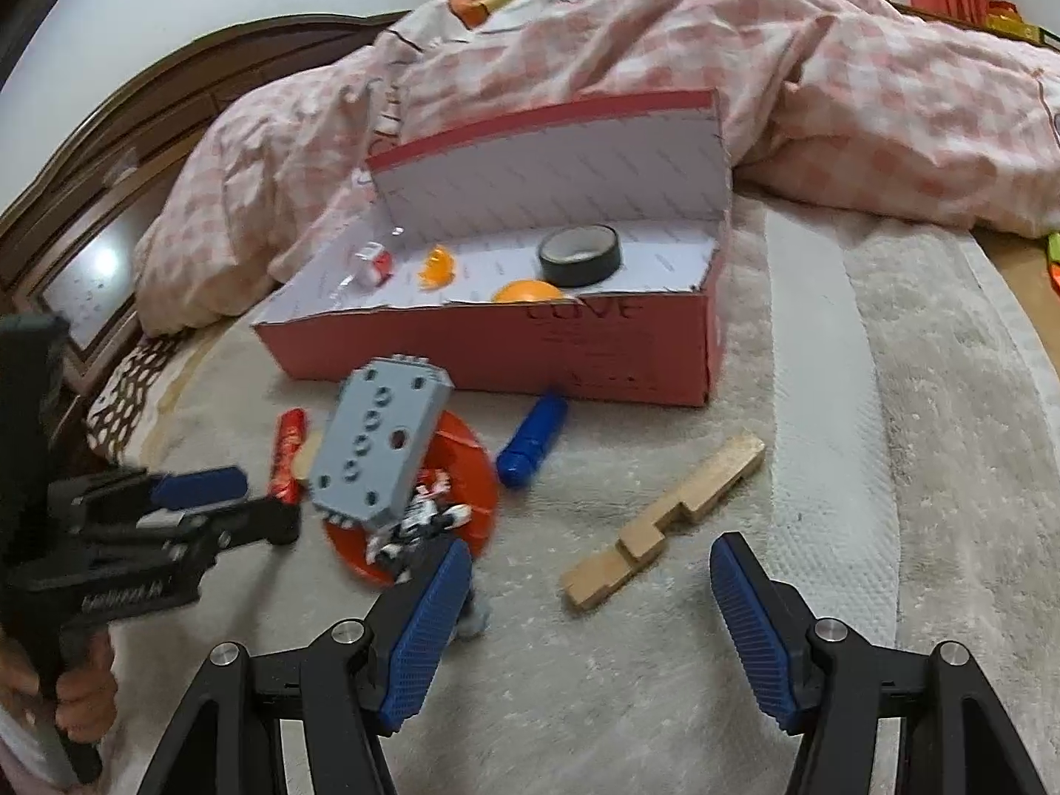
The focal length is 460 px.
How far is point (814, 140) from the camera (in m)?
0.228
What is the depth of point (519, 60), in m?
0.255
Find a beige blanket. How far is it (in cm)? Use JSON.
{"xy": [888, 444], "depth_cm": 14.0}
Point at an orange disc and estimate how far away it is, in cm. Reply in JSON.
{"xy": [465, 481], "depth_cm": 15.5}
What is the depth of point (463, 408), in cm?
20.2
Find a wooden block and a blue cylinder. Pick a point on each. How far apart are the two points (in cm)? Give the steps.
Wooden block: at (666, 518), depth: about 13.5 cm
Blue cylinder: at (533, 439), depth: about 16.5 cm
Offset across the image: about 4.9 cm
Depth offset = 16.5 - 13.5 = 3.0 cm
Straight-line distance = sqrt(offset across the image^2 + depth offset^2) = sqrt(4.9^2 + 3.0^2) = 5.7 cm
